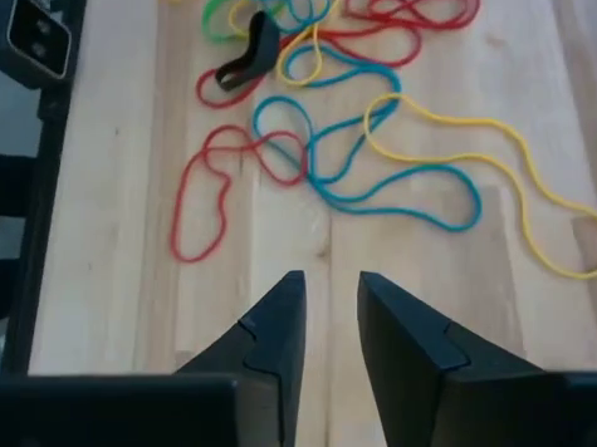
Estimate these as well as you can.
Taking depth into account, what's the distance between the spot at (287, 160) and the spot at (60, 23)? No need to be exact. -> It's about 23 centimeters.
Estimate the camera's range to the spot at (87, 39). No need to be exact. -> Approximately 31 centimeters.
What distance separates the spot at (60, 23) from the camera? No need to be exact. -> Looks like 31 centimeters.
Looking at this photo, what's the depth of the spot at (443, 45)? No need to be exact. -> Maybe 24 centimeters.
I want to know how far the spot at (265, 205) is from the camera. No need to be exact. -> The camera is 24 centimeters from the spot at (265, 205).
Say whether the spot at (287, 160) is located less than 40 centimeters from the camera that shot this. -> yes
